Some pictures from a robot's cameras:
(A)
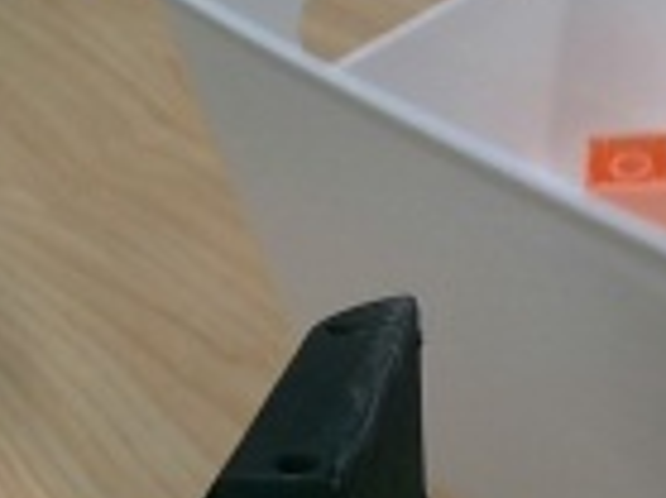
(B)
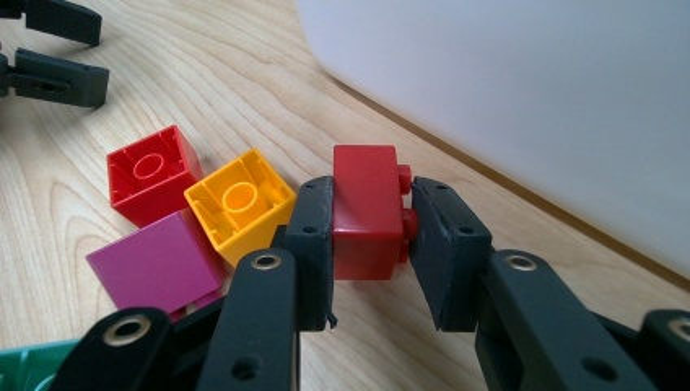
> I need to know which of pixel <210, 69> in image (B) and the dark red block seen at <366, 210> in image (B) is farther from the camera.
Pixel <210, 69> in image (B)
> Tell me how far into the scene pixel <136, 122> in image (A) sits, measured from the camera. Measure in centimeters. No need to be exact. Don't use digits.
Forty-eight centimetres
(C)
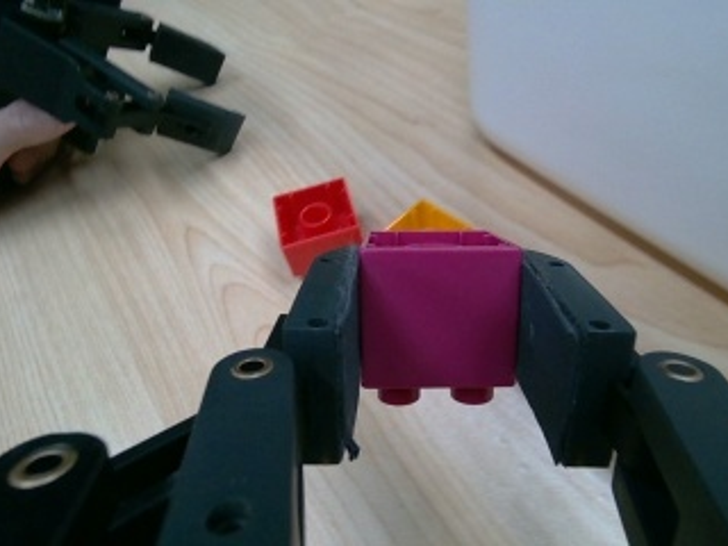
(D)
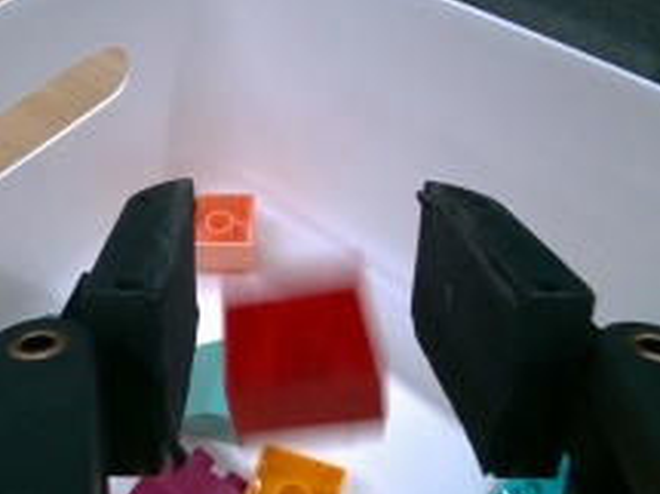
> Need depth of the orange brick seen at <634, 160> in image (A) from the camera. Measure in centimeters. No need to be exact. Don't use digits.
Thirty-four centimetres
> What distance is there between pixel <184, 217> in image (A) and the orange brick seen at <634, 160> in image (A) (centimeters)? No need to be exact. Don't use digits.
Eighteen centimetres
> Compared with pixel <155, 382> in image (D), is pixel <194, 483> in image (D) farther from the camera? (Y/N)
Y
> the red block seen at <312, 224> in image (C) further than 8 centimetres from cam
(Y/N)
Y
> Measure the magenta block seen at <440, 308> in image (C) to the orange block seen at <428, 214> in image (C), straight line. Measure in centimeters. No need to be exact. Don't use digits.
Eleven centimetres
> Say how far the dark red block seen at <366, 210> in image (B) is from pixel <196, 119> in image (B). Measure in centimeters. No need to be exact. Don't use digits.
Fourteen centimetres
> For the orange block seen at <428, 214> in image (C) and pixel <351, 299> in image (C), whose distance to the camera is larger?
The orange block seen at <428, 214> in image (C)
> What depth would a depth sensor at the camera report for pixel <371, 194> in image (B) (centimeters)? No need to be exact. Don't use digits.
Ten centimetres
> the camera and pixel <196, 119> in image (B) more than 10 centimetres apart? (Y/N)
Y
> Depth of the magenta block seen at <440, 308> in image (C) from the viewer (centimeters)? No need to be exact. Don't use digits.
Nine centimetres
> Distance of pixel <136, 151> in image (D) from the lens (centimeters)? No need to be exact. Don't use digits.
Thirty centimetres
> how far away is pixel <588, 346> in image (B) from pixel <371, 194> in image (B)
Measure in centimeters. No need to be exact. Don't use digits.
Six centimetres
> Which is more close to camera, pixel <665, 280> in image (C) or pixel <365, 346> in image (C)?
Pixel <365, 346> in image (C)
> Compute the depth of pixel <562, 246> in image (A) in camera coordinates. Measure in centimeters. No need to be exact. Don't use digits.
Fifteen centimetres
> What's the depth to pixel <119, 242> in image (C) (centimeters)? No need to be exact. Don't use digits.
Twenty-five centimetres
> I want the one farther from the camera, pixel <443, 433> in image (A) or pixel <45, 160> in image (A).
Pixel <45, 160> in image (A)
